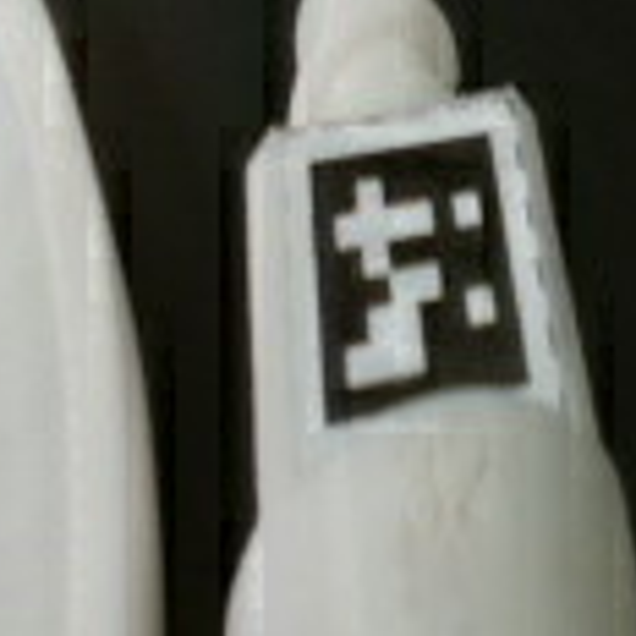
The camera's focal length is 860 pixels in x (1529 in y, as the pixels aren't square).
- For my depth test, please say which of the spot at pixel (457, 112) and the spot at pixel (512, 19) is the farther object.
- Probably the spot at pixel (512, 19).
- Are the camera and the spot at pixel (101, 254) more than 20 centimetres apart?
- no
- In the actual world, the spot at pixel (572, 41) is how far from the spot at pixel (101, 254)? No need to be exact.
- Straight line: 8 centimetres.
